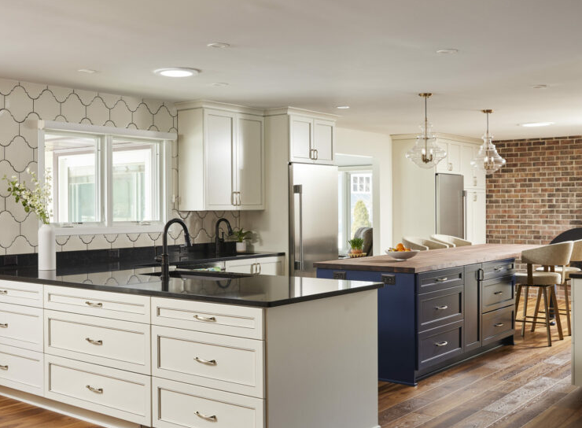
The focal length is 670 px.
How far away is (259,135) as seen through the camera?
6462mm

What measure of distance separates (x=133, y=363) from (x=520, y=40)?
9.12ft

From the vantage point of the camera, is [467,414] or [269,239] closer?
[467,414]

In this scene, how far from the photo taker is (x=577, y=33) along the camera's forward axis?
3588 mm

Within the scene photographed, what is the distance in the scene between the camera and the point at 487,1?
306 cm

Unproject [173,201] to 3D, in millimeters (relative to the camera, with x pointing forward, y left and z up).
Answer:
(6072, 1050, 116)

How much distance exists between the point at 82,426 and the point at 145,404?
60 centimetres

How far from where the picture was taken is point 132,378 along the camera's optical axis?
3560 mm

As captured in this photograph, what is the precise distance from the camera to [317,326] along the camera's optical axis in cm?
326

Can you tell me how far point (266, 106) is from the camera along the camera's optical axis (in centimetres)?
628

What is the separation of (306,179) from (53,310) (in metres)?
3.01

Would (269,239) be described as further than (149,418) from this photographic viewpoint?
Yes

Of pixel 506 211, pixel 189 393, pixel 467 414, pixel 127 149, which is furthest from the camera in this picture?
pixel 506 211

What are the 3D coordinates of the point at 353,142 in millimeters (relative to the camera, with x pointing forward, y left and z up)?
(8173, -769, 873)

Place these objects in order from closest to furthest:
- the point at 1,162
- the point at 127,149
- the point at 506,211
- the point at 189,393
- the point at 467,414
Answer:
the point at 189,393 < the point at 467,414 < the point at 1,162 < the point at 127,149 < the point at 506,211

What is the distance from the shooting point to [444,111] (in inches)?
261

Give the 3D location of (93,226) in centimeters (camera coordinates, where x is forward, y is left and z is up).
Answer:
(551, 159, -10)

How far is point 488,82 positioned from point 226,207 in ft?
8.33

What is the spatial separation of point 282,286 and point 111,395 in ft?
3.71

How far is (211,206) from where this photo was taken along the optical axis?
19.6 ft

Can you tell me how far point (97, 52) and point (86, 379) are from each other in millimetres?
1916

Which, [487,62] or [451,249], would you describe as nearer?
[487,62]

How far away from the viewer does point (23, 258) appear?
5.06 meters
